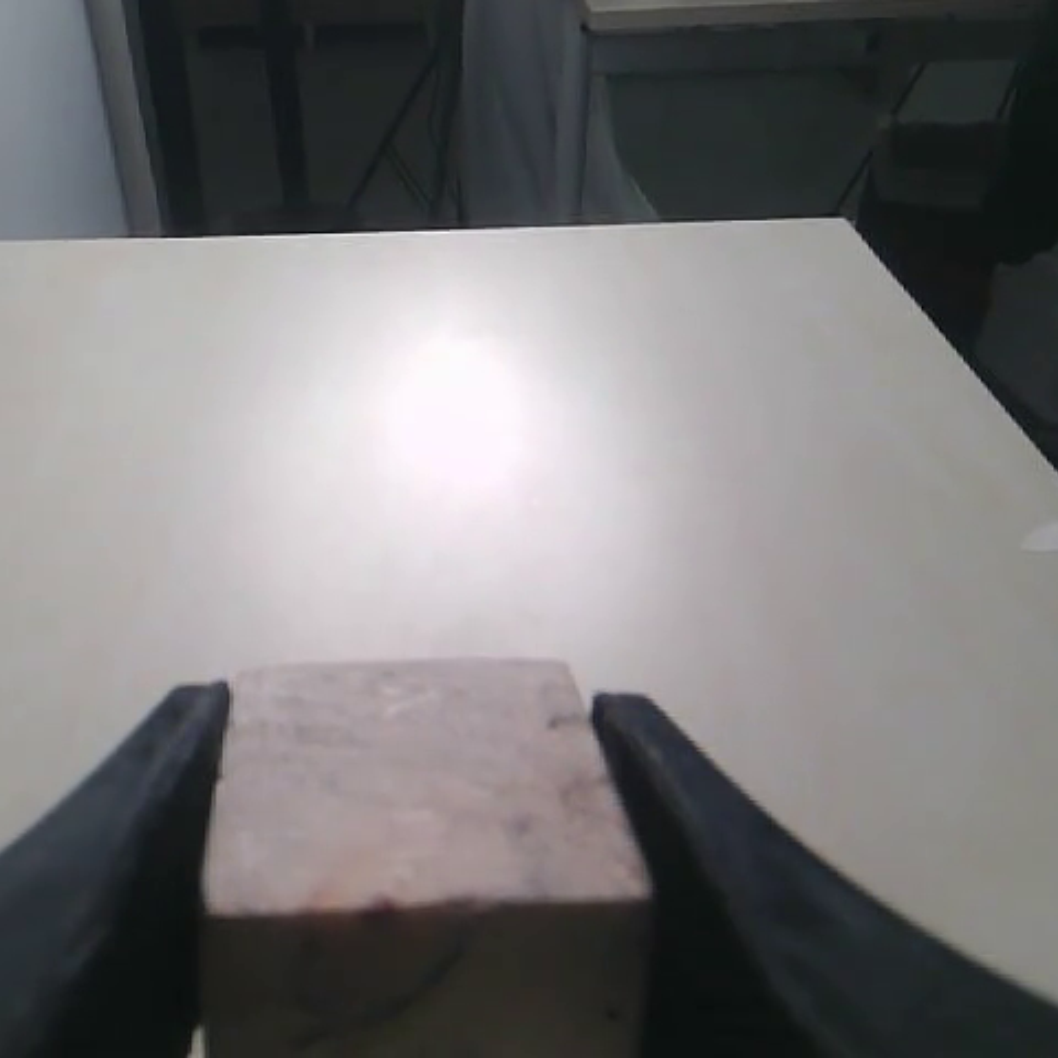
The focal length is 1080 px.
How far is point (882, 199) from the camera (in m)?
2.02
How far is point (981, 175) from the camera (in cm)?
203.5
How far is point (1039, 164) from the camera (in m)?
1.41
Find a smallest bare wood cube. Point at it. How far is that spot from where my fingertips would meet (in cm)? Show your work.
Where the fingertips would meet: pixel (425, 769), depth ~ 12.0 cm
Smallest bare wood cube: pixel (426, 887), depth ~ 8.3 cm
Forward = object depth - fingertip depth = 8.3 - 12.0 = -3.7 cm
Right of the fingertips ~ 0.0 cm
Down from the fingertips ~ -0.1 cm
Total distance = sqrt(forward**2 + right**2 + down**2) = sqrt((-3.7)**2 + 0.0**2 + (-0.1)**2) = 3.7 cm
